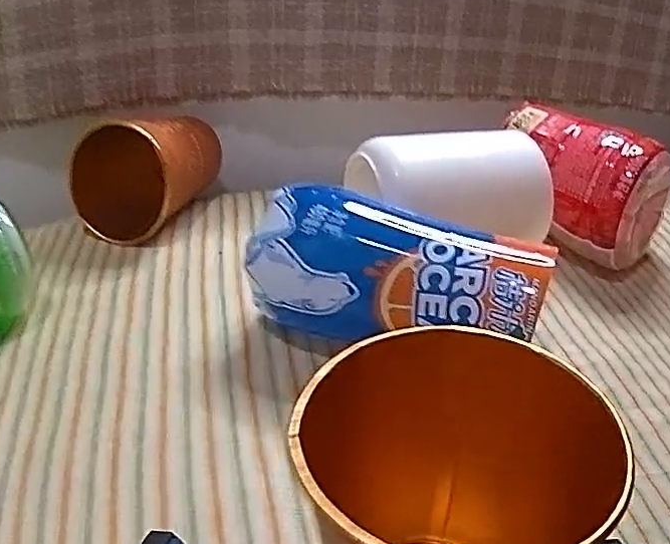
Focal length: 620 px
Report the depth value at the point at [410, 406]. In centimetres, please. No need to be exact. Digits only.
16
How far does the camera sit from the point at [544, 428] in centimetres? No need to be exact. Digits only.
14
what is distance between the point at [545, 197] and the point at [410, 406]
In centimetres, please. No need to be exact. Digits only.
20
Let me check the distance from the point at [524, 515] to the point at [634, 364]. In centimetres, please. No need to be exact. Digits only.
16
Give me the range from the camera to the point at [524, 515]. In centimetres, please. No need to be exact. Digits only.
15
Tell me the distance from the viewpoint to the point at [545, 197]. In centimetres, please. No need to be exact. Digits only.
32
